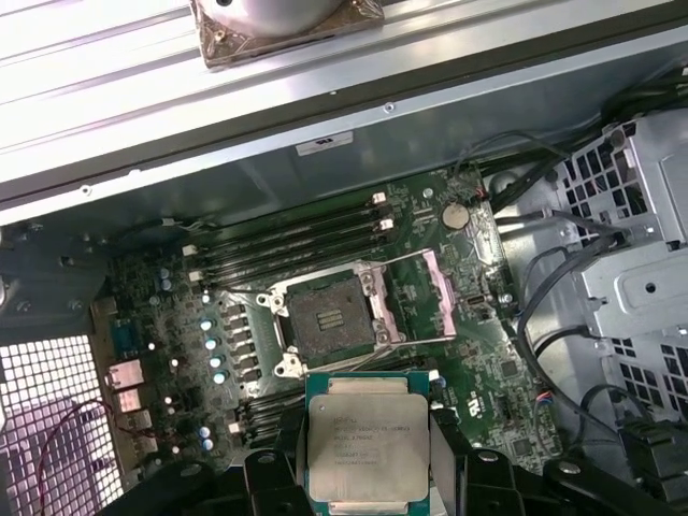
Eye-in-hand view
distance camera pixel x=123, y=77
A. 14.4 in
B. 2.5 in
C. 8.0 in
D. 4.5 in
A. 14.4 in

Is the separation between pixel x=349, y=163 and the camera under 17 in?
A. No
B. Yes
B. Yes

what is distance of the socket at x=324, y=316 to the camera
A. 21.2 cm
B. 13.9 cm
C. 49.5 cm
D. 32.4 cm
D. 32.4 cm

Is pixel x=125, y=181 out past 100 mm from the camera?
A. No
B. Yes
B. Yes

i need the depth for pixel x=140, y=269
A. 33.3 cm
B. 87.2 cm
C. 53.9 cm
A. 33.3 cm

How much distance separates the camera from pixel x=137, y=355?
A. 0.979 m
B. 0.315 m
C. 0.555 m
B. 0.315 m

